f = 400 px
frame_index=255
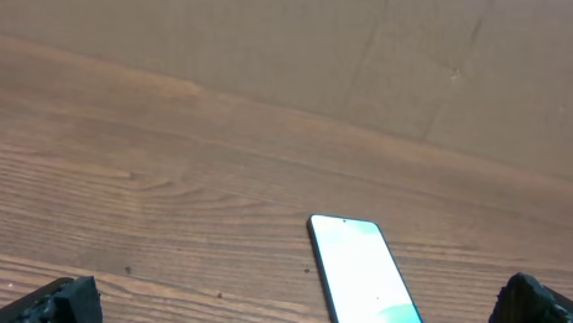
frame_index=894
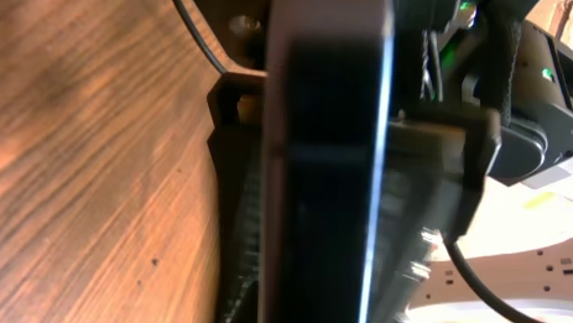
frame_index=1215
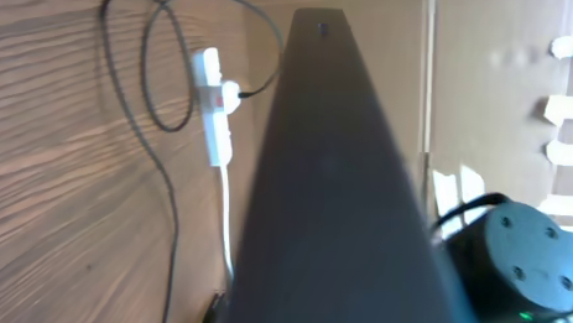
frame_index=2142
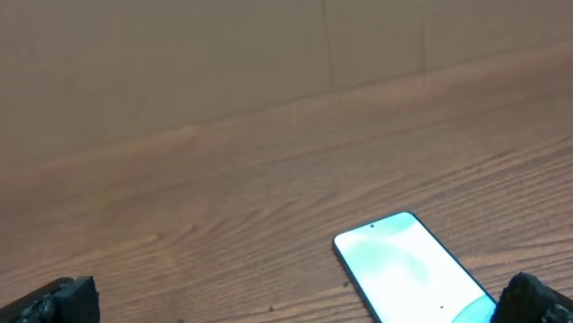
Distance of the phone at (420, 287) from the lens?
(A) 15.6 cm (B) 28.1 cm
B
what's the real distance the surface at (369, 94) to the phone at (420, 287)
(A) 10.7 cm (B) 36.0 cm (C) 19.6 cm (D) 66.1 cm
B
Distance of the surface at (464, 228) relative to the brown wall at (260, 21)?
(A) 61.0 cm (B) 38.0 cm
B
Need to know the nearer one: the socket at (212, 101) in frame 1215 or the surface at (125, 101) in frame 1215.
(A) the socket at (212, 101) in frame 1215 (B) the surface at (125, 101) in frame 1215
B
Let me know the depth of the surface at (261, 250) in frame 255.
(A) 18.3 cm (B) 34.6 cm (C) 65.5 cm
B
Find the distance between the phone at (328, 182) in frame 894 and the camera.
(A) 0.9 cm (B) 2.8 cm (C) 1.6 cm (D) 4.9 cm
D
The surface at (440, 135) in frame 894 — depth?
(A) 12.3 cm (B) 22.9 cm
A
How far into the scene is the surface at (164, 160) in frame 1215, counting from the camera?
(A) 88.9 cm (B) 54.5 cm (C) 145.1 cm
B
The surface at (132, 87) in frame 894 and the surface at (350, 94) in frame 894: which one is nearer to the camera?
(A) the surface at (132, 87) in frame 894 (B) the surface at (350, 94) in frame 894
B
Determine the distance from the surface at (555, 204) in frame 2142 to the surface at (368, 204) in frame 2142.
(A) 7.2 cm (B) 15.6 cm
B
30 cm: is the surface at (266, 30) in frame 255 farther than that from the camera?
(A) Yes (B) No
A
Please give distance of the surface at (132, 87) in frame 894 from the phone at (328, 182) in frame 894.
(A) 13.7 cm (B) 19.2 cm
B
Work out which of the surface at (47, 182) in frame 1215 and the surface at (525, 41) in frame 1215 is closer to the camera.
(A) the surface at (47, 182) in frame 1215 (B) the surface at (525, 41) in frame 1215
A
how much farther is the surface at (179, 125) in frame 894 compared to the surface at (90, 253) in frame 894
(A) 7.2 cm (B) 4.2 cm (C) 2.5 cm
A
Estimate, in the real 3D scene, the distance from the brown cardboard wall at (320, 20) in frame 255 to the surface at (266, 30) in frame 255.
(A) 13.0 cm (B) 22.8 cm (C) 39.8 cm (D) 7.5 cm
D
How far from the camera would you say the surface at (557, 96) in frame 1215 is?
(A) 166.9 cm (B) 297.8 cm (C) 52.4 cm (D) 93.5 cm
D
